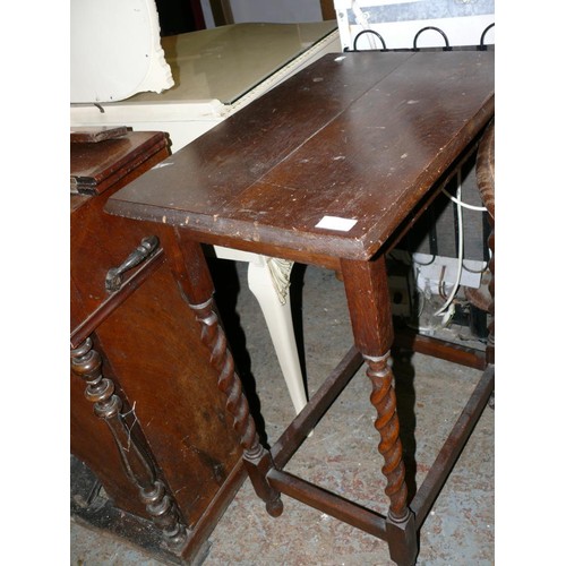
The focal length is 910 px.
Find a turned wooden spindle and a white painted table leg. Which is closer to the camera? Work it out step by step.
Turned wooden spindle: at (221, 358), depth: about 187.4 cm
White painted table leg: at (274, 314), depth: about 213.0 cm
Compare the depths: 187.4 < 213.0
Answer: turned wooden spindle
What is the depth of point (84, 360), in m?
1.74
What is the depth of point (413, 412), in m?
2.30
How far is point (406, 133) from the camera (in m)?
1.66
